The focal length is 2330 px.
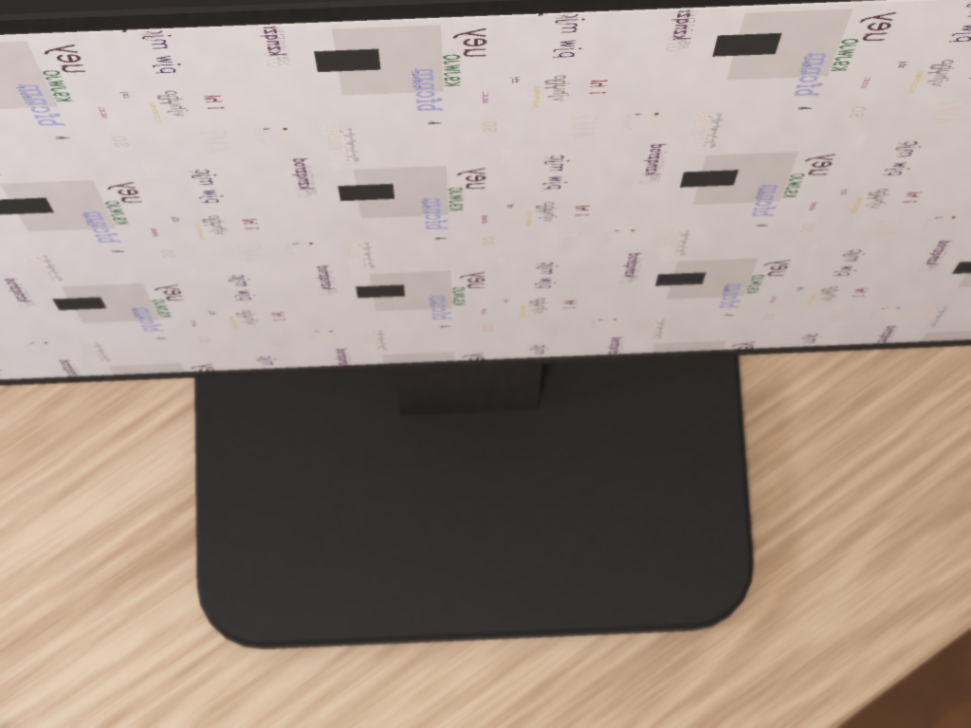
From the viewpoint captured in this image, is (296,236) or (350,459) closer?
(296,236)

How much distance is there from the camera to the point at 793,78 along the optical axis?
1.881 ft

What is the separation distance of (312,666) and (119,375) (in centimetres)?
16.3

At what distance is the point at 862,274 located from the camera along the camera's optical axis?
0.737 meters

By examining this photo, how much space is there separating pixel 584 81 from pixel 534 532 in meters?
0.378

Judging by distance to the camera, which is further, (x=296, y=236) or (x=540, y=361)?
(x=540, y=361)

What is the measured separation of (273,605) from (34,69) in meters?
0.402

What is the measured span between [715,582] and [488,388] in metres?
0.119

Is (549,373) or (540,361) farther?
(549,373)

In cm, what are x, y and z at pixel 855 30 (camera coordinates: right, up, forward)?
(8.7, 7.8, 54.6)

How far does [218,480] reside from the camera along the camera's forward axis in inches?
36.49

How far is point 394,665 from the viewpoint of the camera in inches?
36.14

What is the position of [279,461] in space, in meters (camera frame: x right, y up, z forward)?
(-0.082, -0.039, 0.929)

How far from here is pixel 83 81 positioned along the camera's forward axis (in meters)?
0.555

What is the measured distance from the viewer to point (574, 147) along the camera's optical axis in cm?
61.4

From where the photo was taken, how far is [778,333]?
80.1 cm

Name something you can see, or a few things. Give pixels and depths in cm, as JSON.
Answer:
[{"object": "monitor", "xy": [472, 273], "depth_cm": 71.8}]

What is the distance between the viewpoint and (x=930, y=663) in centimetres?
177.6
